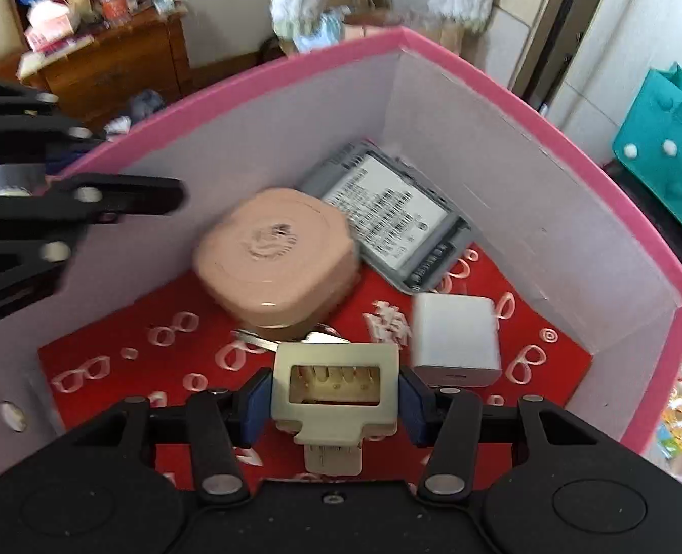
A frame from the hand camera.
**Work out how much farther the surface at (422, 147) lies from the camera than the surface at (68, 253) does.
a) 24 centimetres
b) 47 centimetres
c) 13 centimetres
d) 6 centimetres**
c

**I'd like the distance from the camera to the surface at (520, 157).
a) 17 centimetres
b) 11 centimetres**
a

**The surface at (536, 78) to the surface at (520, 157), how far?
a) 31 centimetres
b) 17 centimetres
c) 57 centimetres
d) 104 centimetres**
c

